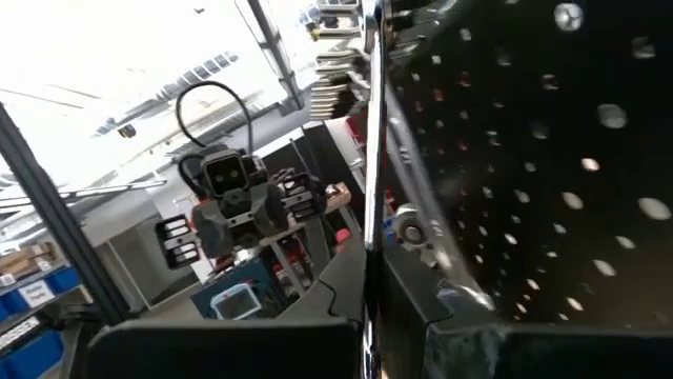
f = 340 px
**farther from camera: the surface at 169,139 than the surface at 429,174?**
yep

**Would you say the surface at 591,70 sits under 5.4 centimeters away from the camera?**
nope

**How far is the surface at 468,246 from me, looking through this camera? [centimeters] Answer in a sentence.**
The distance between the lens and the surface at 468,246 is 22 centimeters.

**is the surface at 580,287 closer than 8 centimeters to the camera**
nope

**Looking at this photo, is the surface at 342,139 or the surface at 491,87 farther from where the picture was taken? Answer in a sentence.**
Between the surface at 342,139 and the surface at 491,87, the greater distance from the camera belongs to the surface at 342,139.

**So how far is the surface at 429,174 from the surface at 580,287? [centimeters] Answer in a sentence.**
The 3D distance between the surface at 429,174 and the surface at 580,287 comes to 11 centimeters.

